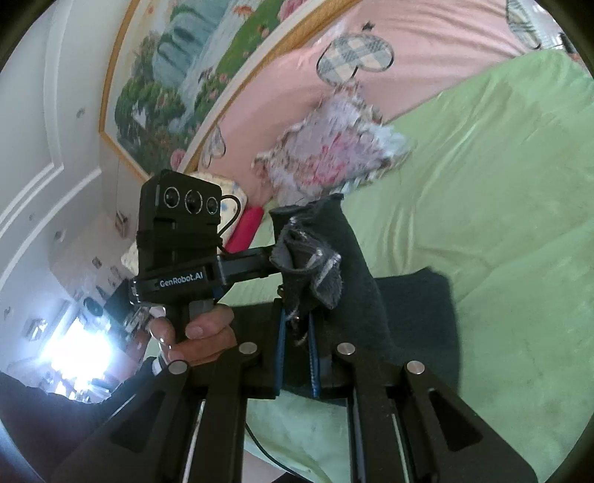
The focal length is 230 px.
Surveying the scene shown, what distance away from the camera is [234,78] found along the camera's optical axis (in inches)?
29.91

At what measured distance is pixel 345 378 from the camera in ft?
0.22

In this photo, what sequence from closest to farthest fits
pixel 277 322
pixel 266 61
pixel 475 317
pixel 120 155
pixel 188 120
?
pixel 277 322
pixel 475 317
pixel 266 61
pixel 188 120
pixel 120 155

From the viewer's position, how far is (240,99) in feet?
2.18

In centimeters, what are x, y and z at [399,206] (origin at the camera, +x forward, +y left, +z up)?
(36.1, -18.1, 6.6)

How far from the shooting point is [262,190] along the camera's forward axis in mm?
852

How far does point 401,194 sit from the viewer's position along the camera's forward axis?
378 mm

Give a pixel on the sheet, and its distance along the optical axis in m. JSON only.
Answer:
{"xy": [482, 185], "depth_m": 0.218}

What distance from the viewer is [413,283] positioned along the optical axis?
0.21 meters

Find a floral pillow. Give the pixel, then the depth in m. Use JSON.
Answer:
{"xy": [330, 148], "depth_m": 0.524}

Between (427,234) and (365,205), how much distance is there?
197mm

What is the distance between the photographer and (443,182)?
0.29 metres

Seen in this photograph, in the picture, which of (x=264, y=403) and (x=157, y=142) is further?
(x=157, y=142)

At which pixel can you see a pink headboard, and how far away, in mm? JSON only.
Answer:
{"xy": [297, 62], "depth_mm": 510}

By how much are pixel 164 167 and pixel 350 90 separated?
1.34m

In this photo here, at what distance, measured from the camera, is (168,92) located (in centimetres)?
88.7

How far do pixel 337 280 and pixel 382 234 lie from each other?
0.867 ft

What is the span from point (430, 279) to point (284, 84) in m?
0.63

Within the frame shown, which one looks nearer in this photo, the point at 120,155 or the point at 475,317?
the point at 475,317

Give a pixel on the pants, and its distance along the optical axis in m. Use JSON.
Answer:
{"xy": [345, 253], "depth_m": 0.128}

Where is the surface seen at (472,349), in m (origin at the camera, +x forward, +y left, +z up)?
(0.124, -0.139, -0.082)
